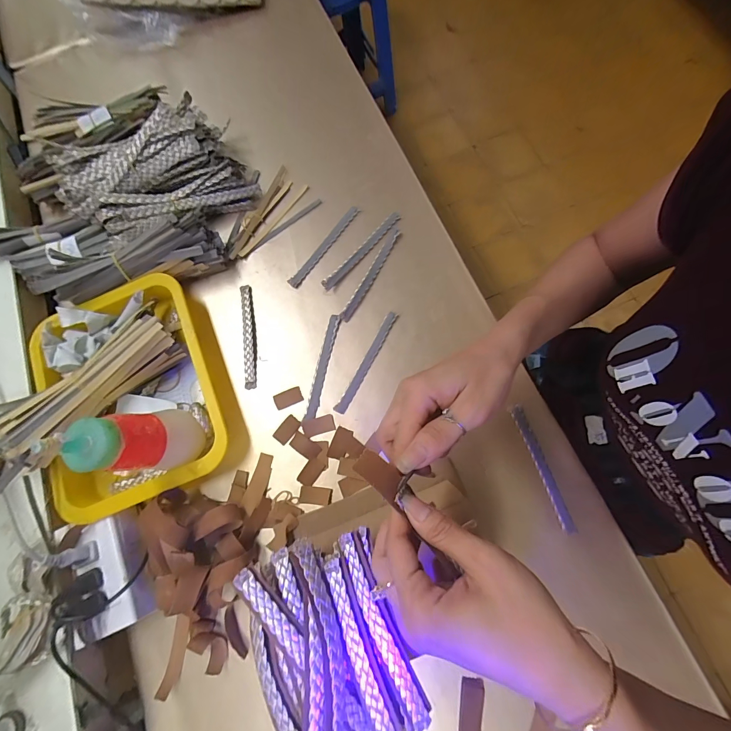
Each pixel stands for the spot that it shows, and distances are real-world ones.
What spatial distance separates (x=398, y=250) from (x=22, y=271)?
48.9 cm

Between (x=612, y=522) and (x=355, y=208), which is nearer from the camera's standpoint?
(x=612, y=522)

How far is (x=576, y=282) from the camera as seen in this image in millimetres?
314

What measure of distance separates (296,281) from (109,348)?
228 millimetres

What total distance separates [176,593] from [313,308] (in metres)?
0.338

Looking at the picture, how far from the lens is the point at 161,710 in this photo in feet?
1.162

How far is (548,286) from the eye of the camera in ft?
1.026

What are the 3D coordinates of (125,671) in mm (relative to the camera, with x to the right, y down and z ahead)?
(-266, 339, 382)

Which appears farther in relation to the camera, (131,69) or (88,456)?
(131,69)

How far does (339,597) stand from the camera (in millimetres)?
258

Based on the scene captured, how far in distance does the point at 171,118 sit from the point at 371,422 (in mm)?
451

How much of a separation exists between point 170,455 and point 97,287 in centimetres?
23.6

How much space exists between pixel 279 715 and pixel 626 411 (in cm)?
33.4

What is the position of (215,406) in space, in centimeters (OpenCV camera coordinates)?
(-16.9, 4.6, 39.0)

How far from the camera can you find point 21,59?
0.592 m

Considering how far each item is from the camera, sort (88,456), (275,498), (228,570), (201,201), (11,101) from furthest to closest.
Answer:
1. (11,101)
2. (201,201)
3. (275,498)
4. (228,570)
5. (88,456)

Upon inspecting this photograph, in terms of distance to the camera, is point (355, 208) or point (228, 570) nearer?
point (228, 570)

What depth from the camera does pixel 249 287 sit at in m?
0.457

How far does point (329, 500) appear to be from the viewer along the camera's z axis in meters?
0.390

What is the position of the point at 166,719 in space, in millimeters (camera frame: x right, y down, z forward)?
(-202, 359, 350)

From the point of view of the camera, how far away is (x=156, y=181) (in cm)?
43.3

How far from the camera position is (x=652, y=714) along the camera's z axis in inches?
7.35

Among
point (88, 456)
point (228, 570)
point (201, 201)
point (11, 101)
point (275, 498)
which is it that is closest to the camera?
point (88, 456)
